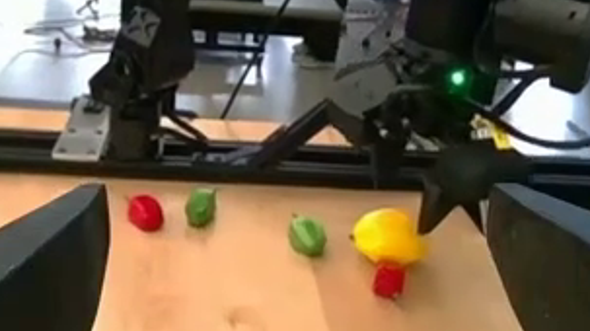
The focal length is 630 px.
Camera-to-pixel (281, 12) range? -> 1163 mm
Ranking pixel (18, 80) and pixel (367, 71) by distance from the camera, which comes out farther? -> Pixel (18, 80)
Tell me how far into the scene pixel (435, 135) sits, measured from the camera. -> 478 mm
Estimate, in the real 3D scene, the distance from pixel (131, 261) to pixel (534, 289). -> 478 mm
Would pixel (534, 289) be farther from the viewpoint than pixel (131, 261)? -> No
